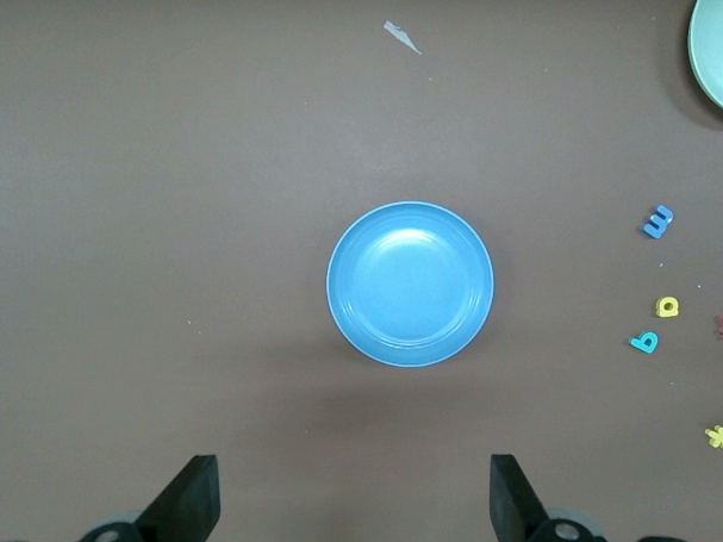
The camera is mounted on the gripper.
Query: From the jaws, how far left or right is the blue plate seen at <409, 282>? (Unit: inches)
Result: My estimate is 1.5 in to the right.
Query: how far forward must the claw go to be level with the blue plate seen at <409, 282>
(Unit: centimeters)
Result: 40.6 cm forward.
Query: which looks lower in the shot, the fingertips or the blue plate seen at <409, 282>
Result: In the shot, the fingertips appear lower than the blue plate seen at <409, 282>.
